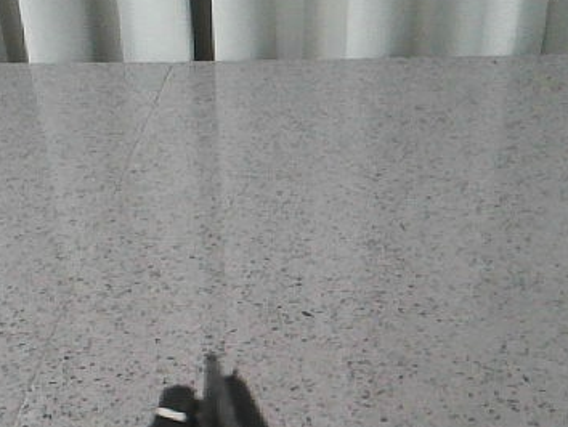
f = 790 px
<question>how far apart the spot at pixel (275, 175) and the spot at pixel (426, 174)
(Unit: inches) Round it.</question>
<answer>~4 in</answer>
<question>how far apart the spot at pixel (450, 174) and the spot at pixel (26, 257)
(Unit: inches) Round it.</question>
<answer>~10 in</answer>
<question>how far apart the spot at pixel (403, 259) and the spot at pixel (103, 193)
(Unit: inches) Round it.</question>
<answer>~8 in</answer>
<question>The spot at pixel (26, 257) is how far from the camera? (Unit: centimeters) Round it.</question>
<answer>~43 cm</answer>
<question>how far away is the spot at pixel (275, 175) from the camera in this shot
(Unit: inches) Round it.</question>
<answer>~20 in</answer>
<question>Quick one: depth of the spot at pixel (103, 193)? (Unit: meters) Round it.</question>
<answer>~0.49 m</answer>
